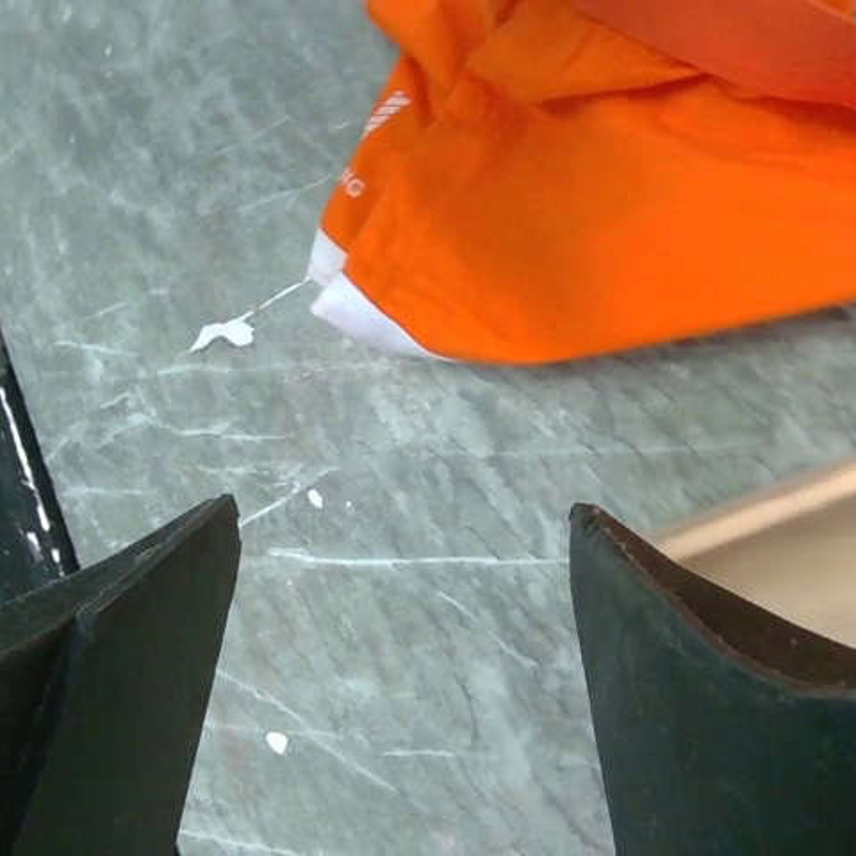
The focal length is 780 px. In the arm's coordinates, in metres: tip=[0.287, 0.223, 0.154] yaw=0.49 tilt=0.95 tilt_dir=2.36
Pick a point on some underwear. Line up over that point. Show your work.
Underwear: pixel (648, 173)
Going straight down, the gripper lands at: (561, 482)
Offset right in the image ≈ 0.035 m
Offset up in the image ≈ 0.099 m
Image right, in the arm's axes = (cos(yaw), sin(yaw)) = (cos(0.49), sin(0.49)) = (0.882, 0.471)
Image up, in the arm's axes = (-sin(yaw), cos(yaw)) = (-0.471, 0.882)
Move = offset right * image right + offset up * image up = 0.035 * (0.882, 0.471) + 0.099 * (-0.471, 0.882) = (-0.016, 0.104) m
Target = tip + move = (0.287, 0.223) + (-0.016, 0.104) = (0.271, 0.327) m
Length of the move = sqrt((-0.016)^2 + 0.104^2) = 0.105 m
Lined up before moving (within 0.02 m)? 0.105 >= 0.02, so no
